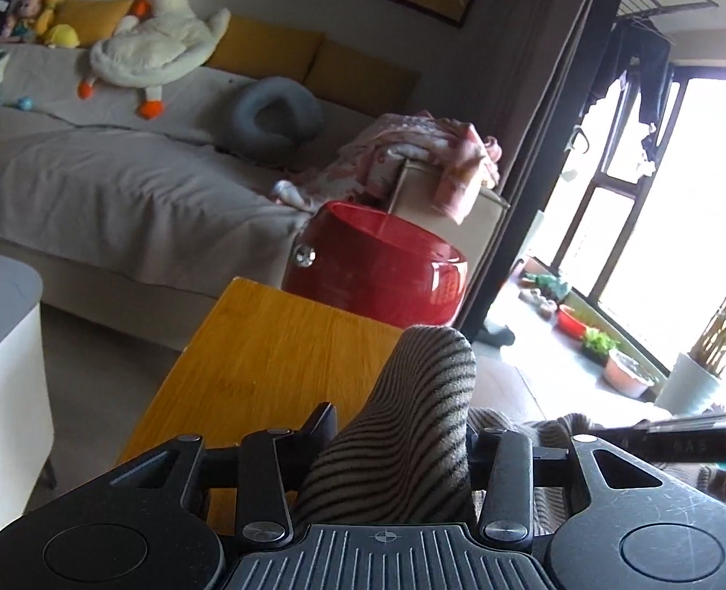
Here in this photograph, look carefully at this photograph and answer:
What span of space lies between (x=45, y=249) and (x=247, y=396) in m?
0.884

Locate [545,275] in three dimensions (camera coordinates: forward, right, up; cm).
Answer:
(316.5, 150.6, 17.1)

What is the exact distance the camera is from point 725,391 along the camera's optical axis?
1.471m

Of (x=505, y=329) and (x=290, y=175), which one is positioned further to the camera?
(x=505, y=329)

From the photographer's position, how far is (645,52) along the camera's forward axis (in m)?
1.910

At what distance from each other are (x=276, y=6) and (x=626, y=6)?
2.607 metres

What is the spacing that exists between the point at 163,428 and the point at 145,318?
789 millimetres

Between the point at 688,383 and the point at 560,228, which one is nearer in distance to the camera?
the point at 688,383

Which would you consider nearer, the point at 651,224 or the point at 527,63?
the point at 527,63

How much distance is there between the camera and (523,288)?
310.6 cm

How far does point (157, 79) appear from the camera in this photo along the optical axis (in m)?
1.120

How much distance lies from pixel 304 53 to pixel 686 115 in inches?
107.77

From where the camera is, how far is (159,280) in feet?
2.580

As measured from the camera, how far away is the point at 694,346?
148.7 cm

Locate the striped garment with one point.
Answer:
(410, 423)

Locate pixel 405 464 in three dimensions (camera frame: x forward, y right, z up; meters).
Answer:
(0.088, 0.009, -0.039)

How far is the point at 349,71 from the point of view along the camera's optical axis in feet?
4.477

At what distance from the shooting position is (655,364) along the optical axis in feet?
6.544
